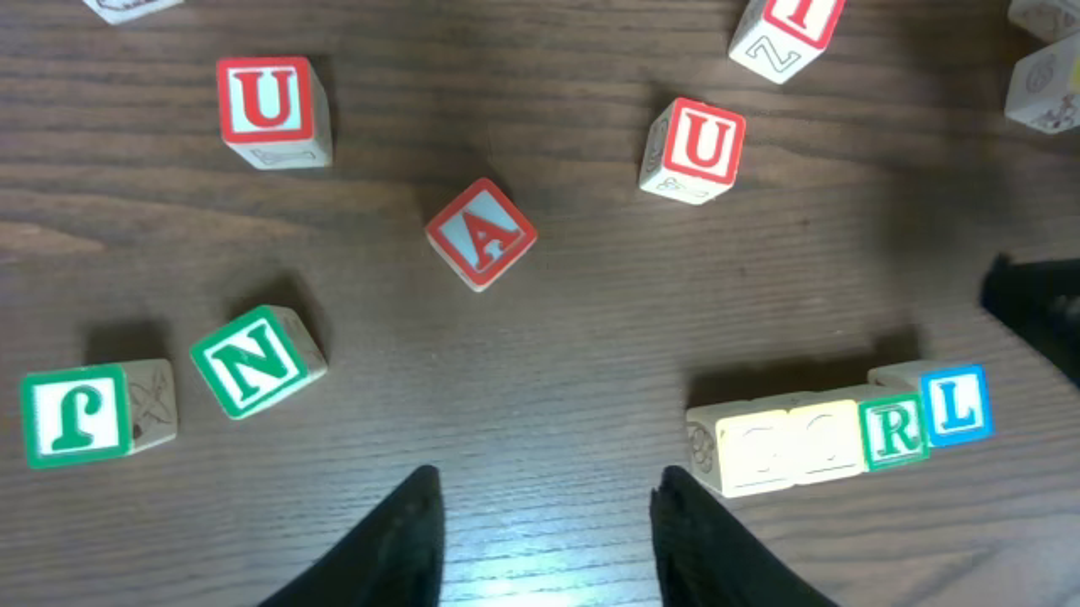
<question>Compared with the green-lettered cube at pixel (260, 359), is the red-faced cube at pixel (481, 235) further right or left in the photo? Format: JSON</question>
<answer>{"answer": "right"}</answer>
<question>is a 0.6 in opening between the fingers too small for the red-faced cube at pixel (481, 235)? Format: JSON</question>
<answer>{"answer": true}</answer>
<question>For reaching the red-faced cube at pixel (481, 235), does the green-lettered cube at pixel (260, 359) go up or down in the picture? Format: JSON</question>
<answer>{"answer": "up"}</answer>
